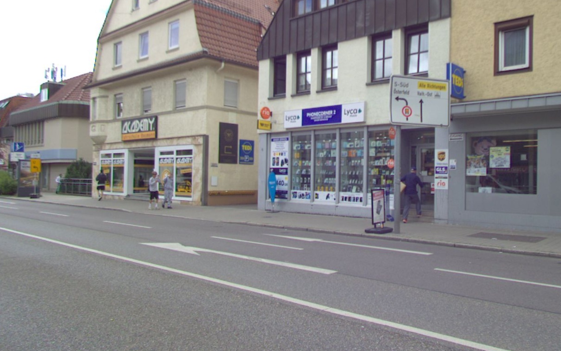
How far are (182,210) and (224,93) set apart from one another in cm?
615

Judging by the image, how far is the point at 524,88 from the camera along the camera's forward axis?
1213cm

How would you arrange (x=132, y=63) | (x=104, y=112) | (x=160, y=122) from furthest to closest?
(x=104, y=112), (x=132, y=63), (x=160, y=122)

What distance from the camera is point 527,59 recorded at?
1222 centimetres

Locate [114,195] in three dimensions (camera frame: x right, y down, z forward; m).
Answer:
(-10.10, 1.19, 29.49)

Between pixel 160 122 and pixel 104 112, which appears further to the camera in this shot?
pixel 104 112

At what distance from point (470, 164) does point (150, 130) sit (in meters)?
18.2

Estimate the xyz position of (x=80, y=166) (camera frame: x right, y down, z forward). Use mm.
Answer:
(-16961, -786, 41181)

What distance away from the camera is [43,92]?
50.4 metres

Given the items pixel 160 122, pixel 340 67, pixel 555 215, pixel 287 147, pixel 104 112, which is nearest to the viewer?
pixel 555 215

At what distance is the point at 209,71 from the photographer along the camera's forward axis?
2281 cm

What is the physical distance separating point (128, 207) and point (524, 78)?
1879 centimetres

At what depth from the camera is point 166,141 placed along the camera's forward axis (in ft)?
82.8

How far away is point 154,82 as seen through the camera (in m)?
26.3

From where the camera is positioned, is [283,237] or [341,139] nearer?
[283,237]

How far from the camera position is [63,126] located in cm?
4451

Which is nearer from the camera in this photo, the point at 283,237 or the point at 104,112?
the point at 283,237

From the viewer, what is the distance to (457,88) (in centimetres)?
1306

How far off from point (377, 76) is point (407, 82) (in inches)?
180

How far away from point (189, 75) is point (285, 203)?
9.19 meters

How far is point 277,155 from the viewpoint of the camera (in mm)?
19311

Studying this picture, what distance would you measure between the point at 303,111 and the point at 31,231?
32.0ft

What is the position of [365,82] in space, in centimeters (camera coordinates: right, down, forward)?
(298, -318, 1595)
